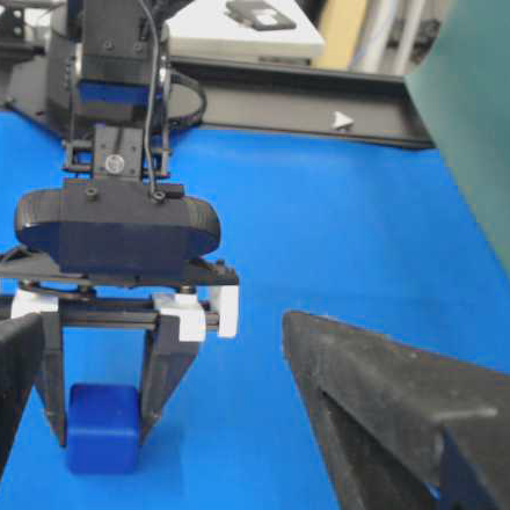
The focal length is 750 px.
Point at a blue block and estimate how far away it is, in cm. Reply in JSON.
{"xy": [103, 431], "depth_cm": 41.8}
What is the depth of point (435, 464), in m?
0.088
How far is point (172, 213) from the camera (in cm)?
32.6
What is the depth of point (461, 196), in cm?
72.9
